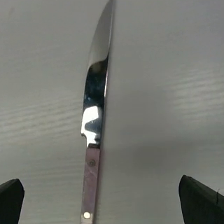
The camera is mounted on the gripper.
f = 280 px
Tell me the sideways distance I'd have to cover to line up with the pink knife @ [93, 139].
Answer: 0.3 inches left or so.
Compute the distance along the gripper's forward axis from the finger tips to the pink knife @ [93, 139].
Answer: 2.9 inches.
